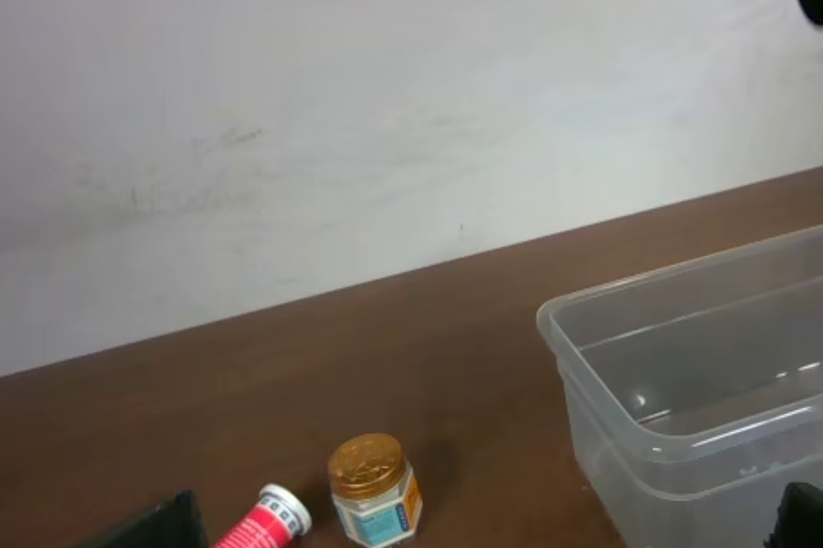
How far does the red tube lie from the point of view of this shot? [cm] 30.8 centimetres
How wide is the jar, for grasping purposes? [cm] 4.1 centimetres
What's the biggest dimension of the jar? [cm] 5.9 centimetres
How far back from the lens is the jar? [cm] 29.5 centimetres
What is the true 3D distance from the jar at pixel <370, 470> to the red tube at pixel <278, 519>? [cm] 6.1 centimetres
